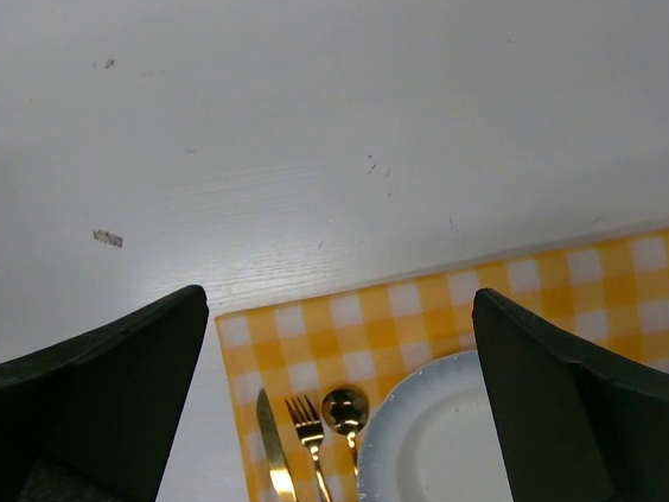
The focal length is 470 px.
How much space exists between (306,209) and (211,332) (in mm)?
142

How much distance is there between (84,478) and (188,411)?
0.371 meters

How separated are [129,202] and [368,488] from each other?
1.079ft

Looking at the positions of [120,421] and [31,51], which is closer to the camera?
[120,421]

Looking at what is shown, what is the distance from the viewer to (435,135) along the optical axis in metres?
0.399

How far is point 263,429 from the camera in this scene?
1.378ft

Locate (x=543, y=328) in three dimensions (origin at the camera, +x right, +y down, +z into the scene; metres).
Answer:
(0.048, 0.018, 0.104)

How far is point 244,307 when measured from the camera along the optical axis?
42.7 centimetres

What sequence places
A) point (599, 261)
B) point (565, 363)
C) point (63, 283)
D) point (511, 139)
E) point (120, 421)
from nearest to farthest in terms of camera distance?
point (565, 363)
point (120, 421)
point (599, 261)
point (511, 139)
point (63, 283)

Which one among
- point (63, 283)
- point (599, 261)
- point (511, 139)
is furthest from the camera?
point (63, 283)

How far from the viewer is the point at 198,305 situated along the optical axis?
0.492ft

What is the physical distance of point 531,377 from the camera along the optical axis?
0.096m

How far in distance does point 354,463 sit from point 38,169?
40.5 cm

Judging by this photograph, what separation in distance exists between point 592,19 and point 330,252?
0.987ft

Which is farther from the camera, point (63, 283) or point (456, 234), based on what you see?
point (63, 283)

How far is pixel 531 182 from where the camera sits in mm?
387

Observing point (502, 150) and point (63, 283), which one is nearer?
point (502, 150)

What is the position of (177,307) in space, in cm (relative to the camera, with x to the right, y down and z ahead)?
(-4.3, 1.6, 13.1)

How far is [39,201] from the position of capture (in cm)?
45.7

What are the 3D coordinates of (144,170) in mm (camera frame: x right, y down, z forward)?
(-178, -76, 440)

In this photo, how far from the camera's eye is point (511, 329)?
0.108m

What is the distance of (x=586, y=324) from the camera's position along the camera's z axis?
14.58 inches

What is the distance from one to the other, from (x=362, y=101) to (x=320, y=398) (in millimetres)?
263
